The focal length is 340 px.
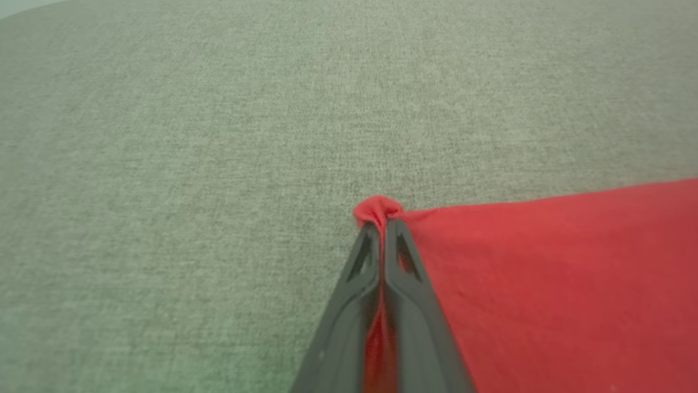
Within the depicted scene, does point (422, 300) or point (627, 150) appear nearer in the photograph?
point (422, 300)

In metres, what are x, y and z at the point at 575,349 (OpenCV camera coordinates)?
(0.059, 0.040, 0.078)

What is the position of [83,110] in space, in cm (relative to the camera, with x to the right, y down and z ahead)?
(-11.4, -3.7, 15.2)

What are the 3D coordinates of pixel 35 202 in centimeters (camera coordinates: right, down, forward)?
(-11.2, 0.2, 12.3)

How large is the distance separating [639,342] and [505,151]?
0.072 meters

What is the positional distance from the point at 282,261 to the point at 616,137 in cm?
13.2

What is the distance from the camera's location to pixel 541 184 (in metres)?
0.110

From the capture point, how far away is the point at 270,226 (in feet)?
0.354

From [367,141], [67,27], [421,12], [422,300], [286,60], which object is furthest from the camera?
[67,27]

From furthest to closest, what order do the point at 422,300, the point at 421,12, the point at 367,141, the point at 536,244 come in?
1. the point at 421,12
2. the point at 367,141
3. the point at 536,244
4. the point at 422,300

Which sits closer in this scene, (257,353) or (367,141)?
(257,353)

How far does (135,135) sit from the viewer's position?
0.138m

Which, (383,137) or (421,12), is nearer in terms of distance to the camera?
(383,137)

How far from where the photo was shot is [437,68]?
152mm

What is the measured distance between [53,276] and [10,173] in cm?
6.0

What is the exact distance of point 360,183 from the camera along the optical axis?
115mm

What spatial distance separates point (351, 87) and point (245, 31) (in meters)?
0.078

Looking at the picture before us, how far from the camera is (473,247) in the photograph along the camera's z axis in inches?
3.83

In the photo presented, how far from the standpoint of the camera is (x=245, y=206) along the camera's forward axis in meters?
0.113

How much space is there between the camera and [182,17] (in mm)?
201

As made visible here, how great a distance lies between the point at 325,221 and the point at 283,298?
2.7cm

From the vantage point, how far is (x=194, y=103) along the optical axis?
0.484 ft

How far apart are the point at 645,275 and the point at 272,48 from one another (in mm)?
177
